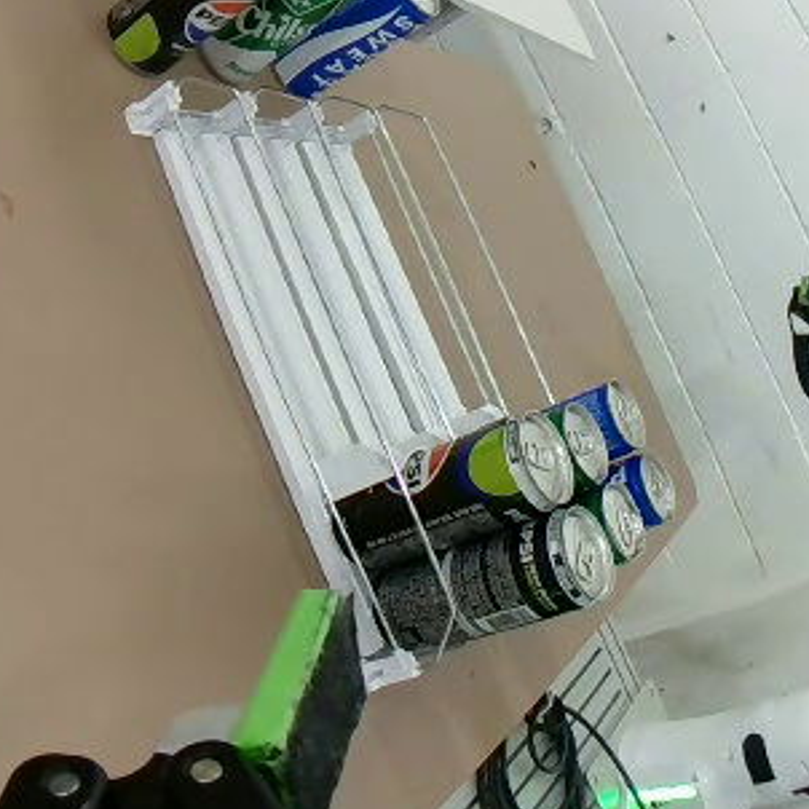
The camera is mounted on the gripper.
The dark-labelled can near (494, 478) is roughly 5.2 cm across.
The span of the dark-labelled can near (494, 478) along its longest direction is 13.4 cm.
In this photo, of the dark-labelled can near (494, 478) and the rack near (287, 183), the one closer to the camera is the dark-labelled can.
